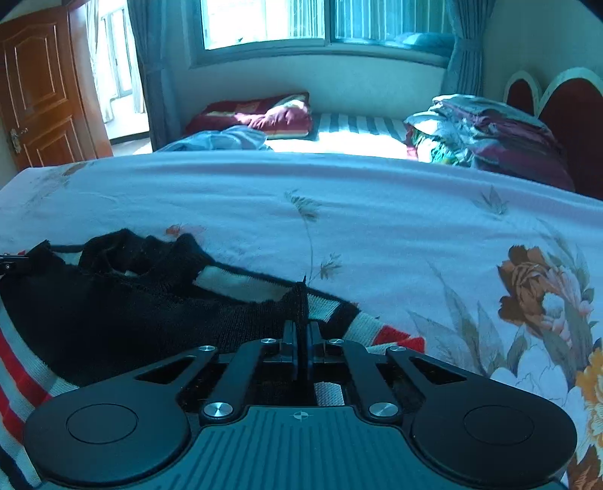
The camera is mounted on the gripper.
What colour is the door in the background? Reddish brown
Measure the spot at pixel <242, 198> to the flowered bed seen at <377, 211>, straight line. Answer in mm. 146 mm
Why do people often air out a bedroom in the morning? Opening the windows lets in fresh air and helps clear out stuffiness and moisture from the night.
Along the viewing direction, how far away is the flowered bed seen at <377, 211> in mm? 278 mm
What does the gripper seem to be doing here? Handling a piece of clothing on a bed
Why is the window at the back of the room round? The window isn't round; it has straight edges and looks rectangular.
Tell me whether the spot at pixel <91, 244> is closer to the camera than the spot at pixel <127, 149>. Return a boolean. True
